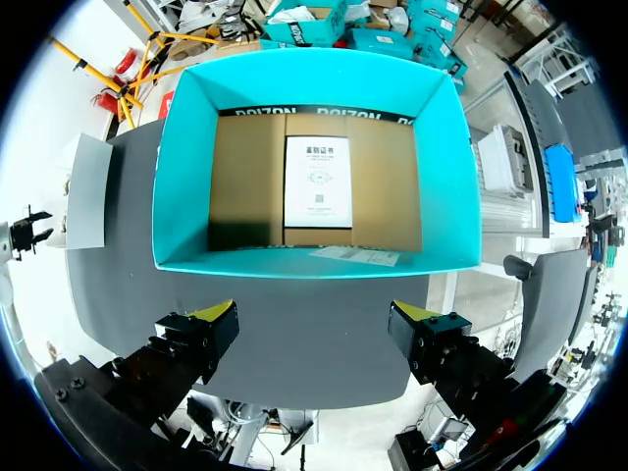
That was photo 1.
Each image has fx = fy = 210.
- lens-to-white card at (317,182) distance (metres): 0.35
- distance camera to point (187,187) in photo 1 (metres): 0.26
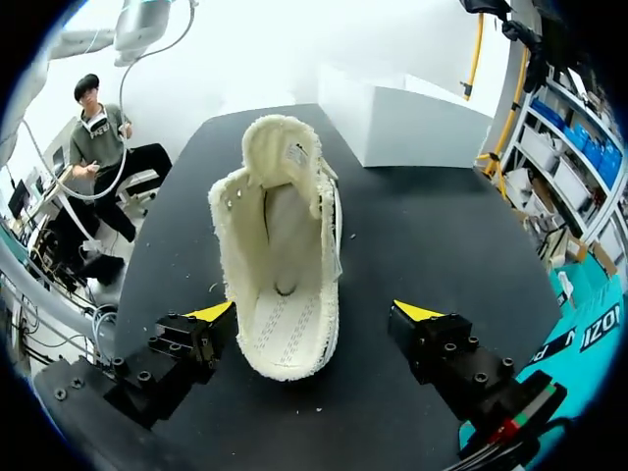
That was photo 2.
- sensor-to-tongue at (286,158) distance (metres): 0.18
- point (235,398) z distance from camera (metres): 0.13
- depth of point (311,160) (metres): 0.14
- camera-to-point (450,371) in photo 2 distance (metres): 0.05
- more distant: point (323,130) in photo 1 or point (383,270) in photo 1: point (323,130) in photo 1
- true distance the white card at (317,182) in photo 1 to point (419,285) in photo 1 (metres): 0.27
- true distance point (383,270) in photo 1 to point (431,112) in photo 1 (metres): 0.29
